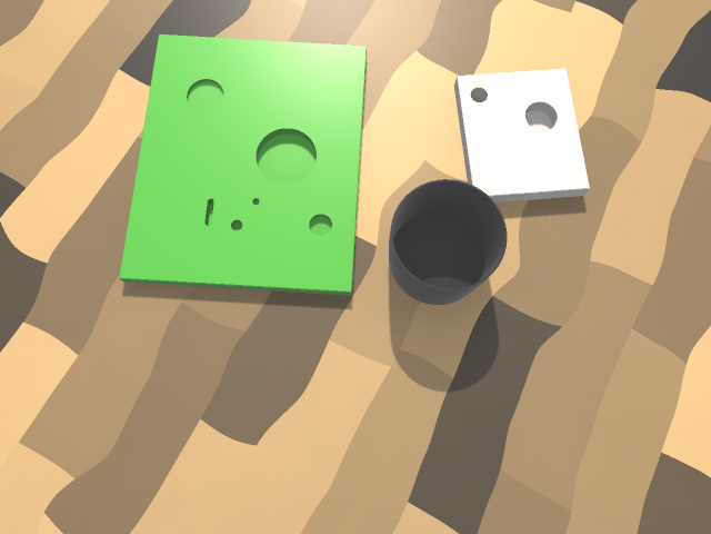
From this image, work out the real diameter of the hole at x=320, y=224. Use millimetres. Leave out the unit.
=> 14
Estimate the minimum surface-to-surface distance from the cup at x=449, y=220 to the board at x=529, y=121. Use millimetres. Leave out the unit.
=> 11
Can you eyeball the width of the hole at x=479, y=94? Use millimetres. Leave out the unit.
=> 11
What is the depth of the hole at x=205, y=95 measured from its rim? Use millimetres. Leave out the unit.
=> 3
